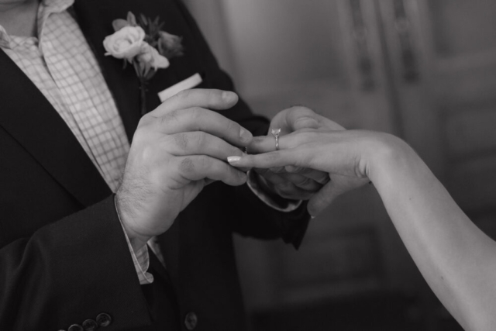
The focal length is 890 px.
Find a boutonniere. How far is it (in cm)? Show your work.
Pixel: (142, 47)
Edges: (121, 18), (156, 70)
Span in the image = √((156 - 121)² + (70 - 18)²) = 63 px
Actual span ≈ 6.5 cm
Depth = focal length · actual span / span in the image = 890 · 6.5 / 63 = 91.8 cm
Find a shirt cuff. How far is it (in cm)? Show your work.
Pixel: (139, 258)
Edges: (114, 198), (149, 283)
Span in the image = √((149 - 114)² + (283 - 198)²) = 92 px
Actual span ≈ 8.8 cm
Depth = focal length · actual span / span in the image = 890 · 8.8 / 92 = 85.1 cm
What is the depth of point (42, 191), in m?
0.83
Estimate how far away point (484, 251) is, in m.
0.72
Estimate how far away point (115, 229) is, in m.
0.79
